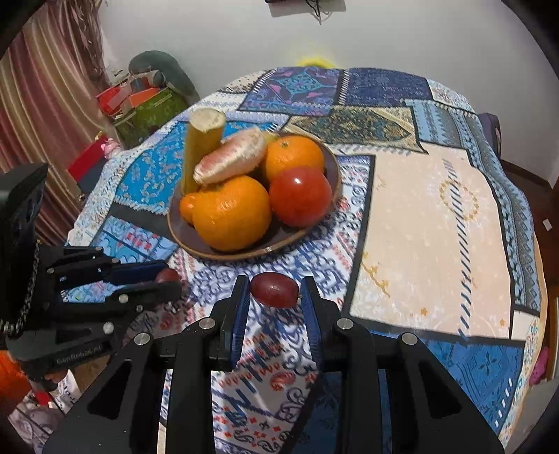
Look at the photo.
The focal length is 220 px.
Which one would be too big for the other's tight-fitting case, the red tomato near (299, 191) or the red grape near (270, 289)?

the red tomato

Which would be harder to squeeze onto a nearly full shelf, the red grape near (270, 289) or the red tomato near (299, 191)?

the red tomato

